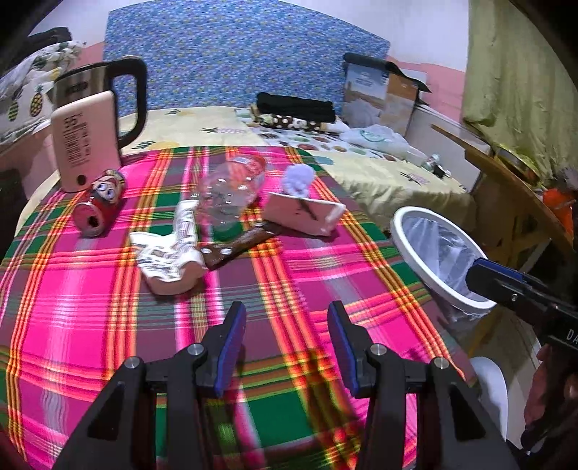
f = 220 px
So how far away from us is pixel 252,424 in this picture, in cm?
10.8
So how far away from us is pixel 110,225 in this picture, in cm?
21.0
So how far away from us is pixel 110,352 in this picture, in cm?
11.6
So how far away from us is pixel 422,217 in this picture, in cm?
38.3
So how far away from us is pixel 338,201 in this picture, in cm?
33.7
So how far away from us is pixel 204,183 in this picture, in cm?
21.9
